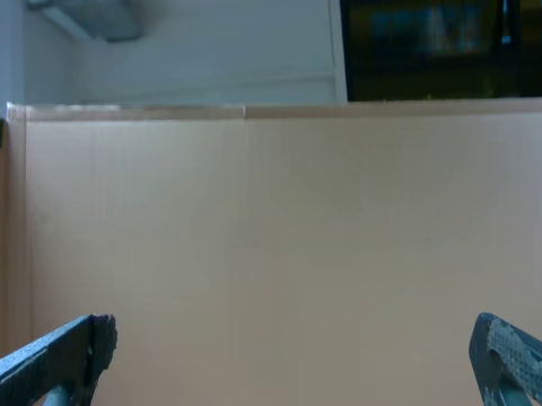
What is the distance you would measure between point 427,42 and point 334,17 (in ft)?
2.31

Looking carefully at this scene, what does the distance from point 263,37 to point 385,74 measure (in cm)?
92.4

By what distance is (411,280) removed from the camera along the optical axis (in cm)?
79.7

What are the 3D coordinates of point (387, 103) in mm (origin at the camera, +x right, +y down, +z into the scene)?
(275, -235, 849)

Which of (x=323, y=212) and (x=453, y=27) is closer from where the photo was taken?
(x=323, y=212)

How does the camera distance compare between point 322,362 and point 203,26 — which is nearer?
point 322,362

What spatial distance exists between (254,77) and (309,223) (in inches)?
81.16

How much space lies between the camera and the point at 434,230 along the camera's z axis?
0.81 meters

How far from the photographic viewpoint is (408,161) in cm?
82.8

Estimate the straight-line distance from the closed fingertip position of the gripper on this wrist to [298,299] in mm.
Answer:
732

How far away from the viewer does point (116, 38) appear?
2686 millimetres

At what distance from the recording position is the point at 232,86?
8.690ft

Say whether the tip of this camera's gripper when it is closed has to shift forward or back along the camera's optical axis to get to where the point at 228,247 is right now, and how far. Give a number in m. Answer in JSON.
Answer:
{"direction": "forward", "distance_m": 0.724}

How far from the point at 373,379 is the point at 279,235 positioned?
37.4cm

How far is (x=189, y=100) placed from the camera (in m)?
2.67

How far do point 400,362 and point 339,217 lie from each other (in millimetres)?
343

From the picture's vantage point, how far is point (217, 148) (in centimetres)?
84.0

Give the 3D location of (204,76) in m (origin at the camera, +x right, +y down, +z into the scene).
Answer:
(-0.474, -0.916, 2.664)

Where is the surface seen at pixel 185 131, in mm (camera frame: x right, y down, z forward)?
(-193, -163, 844)

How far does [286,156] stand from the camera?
2.747 feet

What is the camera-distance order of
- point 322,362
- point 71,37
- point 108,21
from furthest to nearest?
point 71,37, point 108,21, point 322,362

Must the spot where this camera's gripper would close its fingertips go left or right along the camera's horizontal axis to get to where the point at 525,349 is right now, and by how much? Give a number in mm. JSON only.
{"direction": "right", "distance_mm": 48}

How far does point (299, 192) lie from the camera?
2.716 feet

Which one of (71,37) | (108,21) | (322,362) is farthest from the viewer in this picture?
(71,37)

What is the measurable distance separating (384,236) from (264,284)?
288 millimetres

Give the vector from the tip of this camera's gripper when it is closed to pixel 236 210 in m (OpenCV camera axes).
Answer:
(-0.080, -0.018, 0.732)

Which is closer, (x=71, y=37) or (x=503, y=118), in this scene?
(x=503, y=118)
